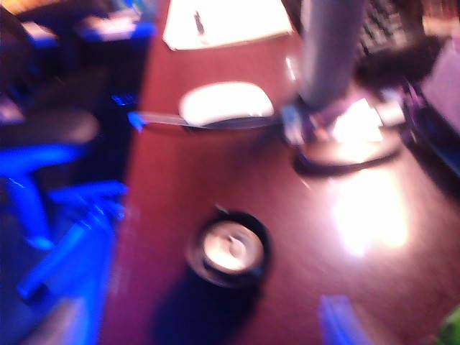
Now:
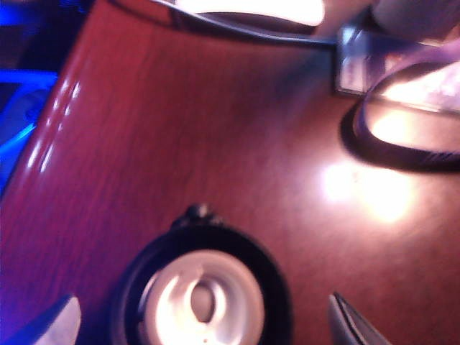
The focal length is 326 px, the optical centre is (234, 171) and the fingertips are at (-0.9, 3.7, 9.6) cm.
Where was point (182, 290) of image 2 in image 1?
[223, 243]
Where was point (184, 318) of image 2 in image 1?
[227, 254]
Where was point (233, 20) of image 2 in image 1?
[222, 124]
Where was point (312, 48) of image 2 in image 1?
[270, 128]
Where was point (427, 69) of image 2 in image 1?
[333, 117]
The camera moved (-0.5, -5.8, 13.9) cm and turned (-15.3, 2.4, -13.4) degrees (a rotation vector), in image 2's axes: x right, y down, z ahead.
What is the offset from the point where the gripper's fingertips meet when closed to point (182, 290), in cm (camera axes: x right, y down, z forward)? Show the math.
Match in image 1: (223, 243)
Lens distortion: small
Without the rotation = (223, 243) rotated by (15.3, -2.4, 13.4) degrees = (204, 150)
Shift in y = 150 - 290 = -140 px
Pixels from centre = 150 - 171 = -21 px
Depth = (focal length × move down - pixels from centre × move ahead) / shift = (326 × (-5.8) - (-21) × 13.9) / (-140) = (-1890.8 - (-291.9)) / (-140) = -1598.9 / (-140) = 11.4 cm
Right of the camera = (x - centre x) × depth / focal length = (182 - 234) × 11.4 / 326 = -1.8 cm
Down from the camera = (y - centre y) × depth / focal length = (290 - 171) × 11.4 / 326 = 4.2 cm
From the fingertips = (right, down, depth) - fingertips = (-1.8, 4.2, 11.4) - (-0.9, 3.7, 9.6) = (-0.9, 0.5, 1.8) cm
Between the fingers? maybe
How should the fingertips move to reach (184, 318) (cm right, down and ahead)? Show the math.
Match in image 1: (227, 254)
Lens distortion: small
Without the rotation = (227, 254) rotated by (15.3, -2.4, 13.4) degrees = (205, 161)
Shift in y = 161 - 318 = -157 px
Pixels from centre = 161 - 171 = -10 px
Depth = (focal length × move down - pixels from centre × move ahead) / shift = (326 × (-5.8) - (-10) × 13.9) / (-157) = (-1890.8 - (-139)) / (-157) = -1751.8 / (-157) = 11.2 cm
Right of the camera = (x - centre x) × depth / focal length = (184 - 234) × 11.2 / 326 = -1.7 cm
Down from the camera = (y - centre y) × depth / focal length = (318 - 171) × 11.2 / 326 = 5.1 cm
From the fingertips = (right, down, depth) - fingertips = (-1.7, 5.1, 11.2) - (-0.9, 3.7, 9.6) = (-0.8, 1.4, 1.6) cm
Between the fingers? no
